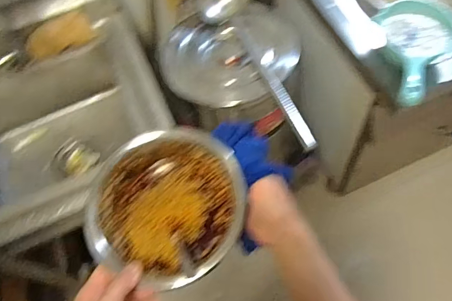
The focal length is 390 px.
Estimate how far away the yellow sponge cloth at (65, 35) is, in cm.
91.9
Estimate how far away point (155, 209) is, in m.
0.429
